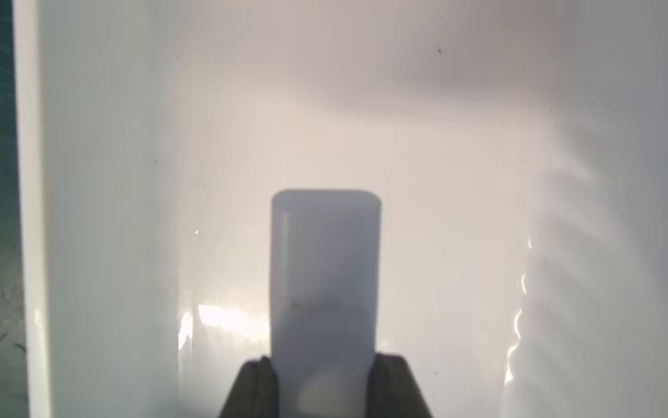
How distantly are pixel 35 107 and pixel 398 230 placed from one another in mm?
126

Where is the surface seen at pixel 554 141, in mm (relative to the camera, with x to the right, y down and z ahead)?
(80, -24, 176)

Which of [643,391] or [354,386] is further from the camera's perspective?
[643,391]

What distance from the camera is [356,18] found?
15.8 cm

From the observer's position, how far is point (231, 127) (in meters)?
0.165

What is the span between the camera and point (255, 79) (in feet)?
0.527

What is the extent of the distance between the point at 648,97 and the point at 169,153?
0.151 metres

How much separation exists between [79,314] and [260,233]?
0.070 metres

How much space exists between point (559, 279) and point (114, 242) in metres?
0.155

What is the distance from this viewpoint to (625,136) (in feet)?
0.500

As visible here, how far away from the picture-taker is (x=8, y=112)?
16.0 centimetres

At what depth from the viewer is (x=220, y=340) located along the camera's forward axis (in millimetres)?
188

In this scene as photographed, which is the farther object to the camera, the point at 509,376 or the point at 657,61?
the point at 509,376

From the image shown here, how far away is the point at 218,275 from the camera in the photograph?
180 millimetres

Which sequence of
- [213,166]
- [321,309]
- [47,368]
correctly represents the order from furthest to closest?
[213,166]
[47,368]
[321,309]

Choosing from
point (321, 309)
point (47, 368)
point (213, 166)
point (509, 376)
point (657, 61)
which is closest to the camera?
point (321, 309)

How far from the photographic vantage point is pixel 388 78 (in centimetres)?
16.5

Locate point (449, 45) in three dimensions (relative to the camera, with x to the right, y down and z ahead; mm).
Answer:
(41, -54, 164)

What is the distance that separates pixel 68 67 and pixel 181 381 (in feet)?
0.416

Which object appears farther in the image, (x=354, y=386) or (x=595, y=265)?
(x=595, y=265)

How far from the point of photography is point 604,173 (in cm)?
16.2

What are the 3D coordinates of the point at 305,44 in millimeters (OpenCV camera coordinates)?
(-10, -54, 158)

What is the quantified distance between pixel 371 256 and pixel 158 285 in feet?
0.353
